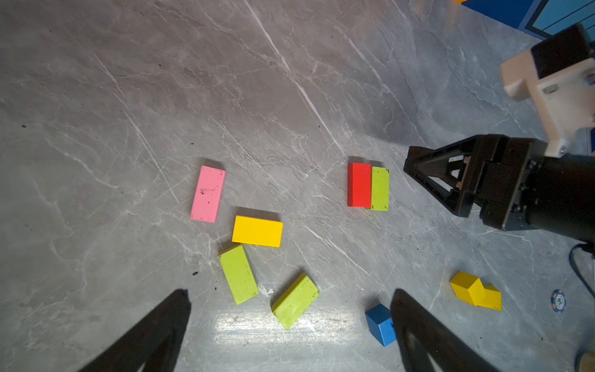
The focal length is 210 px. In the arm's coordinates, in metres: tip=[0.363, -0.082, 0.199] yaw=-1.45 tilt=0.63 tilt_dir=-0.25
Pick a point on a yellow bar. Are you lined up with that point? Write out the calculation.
Yellow bar: at (257, 231)
Where the gripper would land, going straight down: (252, 243)
Gap right in the picture ≈ 0.006 m
Gap up in the picture ≈ 0.012 m
Picture right, in the arm's axes = (cos(yaw), sin(yaw)) = (cos(-1.45), sin(-1.45)) = (0.121, -0.993)
Picture up, in the arm's axes = (-sin(yaw), cos(yaw)) = (0.993, 0.121)
Move = gap right · picture right + gap up · picture up = 0.006 · (0.121, -0.993) + 0.012 · (0.993, 0.121) = (0.013, -0.005) m
New position = tip + move = (0.363, -0.082) + (0.013, -0.005) = (0.376, -0.087) m
Length of the move = √(0.013² + (-0.005)²) = 0.014 m
Lined up (within 0.02 m)? 0.014 < 0.02, so yes
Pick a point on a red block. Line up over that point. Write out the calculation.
Red block: at (358, 171)
Where the gripper would land, going straight down: (252, 243)
Gap right in the picture ≈ 0.150 m
Gap up in the picture ≈ 0.089 m
Picture right, in the arm's axes = (cos(yaw), sin(yaw)) = (cos(-1.45), sin(-1.45)) = (0.121, -0.993)
Picture up, in the arm's axes = (-sin(yaw), cos(yaw)) = (0.993, 0.121)
Move = gap right · picture right + gap up · picture up = 0.150 · (0.121, -0.993) + 0.089 · (0.993, 0.121) = (0.107, -0.138) m
New position = tip + move = (0.363, -0.082) + (0.107, -0.138) = (0.470, -0.220) m
Length of the move = √(0.107² + (-0.138)²) = 0.175 m
Lined up before the move (within 0.02 m)? 0.175 ≥ 0.02, so no
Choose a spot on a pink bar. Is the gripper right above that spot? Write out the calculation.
Pink bar: at (207, 197)
Where the gripper would land, going straight down: (252, 243)
Gap right in the picture ≈ -0.053 m
Gap up in the picture ≈ 0.052 m
Picture right, in the arm's axes = (cos(yaw), sin(yaw)) = (cos(-1.45), sin(-1.45)) = (0.121, -0.993)
Picture up, in the arm's axes = (-sin(yaw), cos(yaw)) = (0.993, 0.121)
Move = gap right · picture right + gap up · picture up = -0.053 · (0.121, -0.993) + 0.052 · (0.993, 0.121) = (0.045, 0.059) m
New position = tip + move = (0.363, -0.082) + (0.045, 0.059) = (0.408, -0.023) m
Length of the move = √(0.045² + 0.059²) = 0.074 m
Lined up (within 0.02 m)? 0.074 ≥ 0.02, so no
